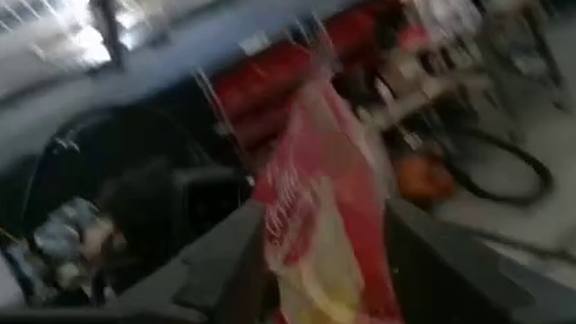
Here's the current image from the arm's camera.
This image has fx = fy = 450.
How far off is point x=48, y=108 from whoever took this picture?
169.2 in
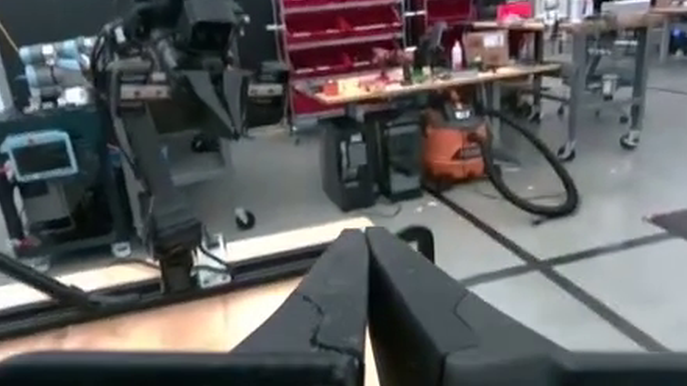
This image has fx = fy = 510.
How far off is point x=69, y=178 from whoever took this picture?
103.5 in
